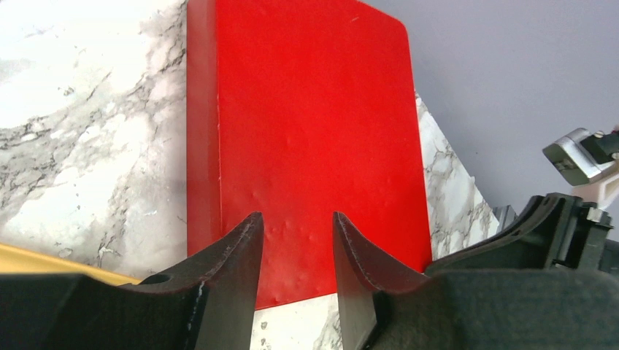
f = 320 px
* **the spot at 125,60 distance from viewpoint:** 22.5 cm
* **greater camera distance (the spot at 542,207, the spot at 53,267):** the spot at 542,207
* **spatial distance the spot at 542,207 to the spot at 53,267:** 33.0 cm
* **farther one between the spot at 232,324 and the spot at 301,108:** the spot at 301,108
* **measured depth of the spot at 437,127:** 47.4 cm
